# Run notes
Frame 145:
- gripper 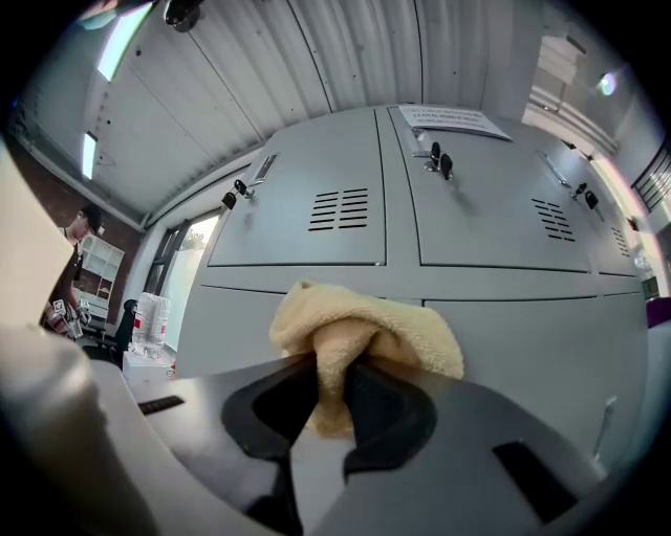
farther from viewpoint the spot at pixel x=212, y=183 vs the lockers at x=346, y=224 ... the spot at pixel x=212, y=183
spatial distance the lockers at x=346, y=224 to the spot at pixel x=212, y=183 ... 2.159 m
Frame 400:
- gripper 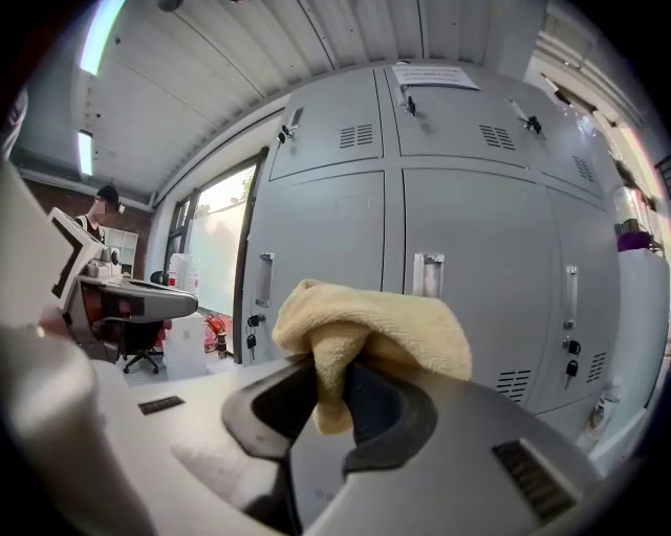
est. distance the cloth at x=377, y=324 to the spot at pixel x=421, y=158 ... 0.287 m
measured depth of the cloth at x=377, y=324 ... 0.078 m
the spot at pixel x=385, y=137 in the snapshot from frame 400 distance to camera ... 0.240 m
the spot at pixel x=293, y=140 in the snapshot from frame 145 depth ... 0.293 m
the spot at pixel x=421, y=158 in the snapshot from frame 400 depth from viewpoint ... 0.214 m
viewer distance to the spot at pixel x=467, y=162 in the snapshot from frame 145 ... 0.150 m
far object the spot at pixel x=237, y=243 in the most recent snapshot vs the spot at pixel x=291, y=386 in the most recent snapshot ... the spot at pixel x=237, y=243 in the most recent snapshot
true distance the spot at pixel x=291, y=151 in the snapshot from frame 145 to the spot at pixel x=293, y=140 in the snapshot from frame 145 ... 0.059 m
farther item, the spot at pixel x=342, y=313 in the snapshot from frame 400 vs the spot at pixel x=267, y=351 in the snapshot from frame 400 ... the spot at pixel x=267, y=351 in the snapshot from frame 400
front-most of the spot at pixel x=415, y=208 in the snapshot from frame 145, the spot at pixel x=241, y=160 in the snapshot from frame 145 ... the spot at pixel x=415, y=208 in the snapshot from frame 145
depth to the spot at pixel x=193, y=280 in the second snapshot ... 1.018 m
